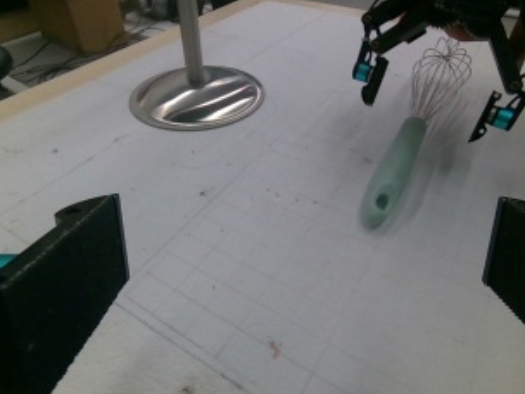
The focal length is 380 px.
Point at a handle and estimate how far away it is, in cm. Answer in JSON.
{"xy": [387, 182], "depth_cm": 28.0}
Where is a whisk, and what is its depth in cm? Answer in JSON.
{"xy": [441, 69], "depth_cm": 47.4}
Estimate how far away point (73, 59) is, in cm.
190.0
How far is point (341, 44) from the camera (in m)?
0.540
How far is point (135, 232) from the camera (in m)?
0.268
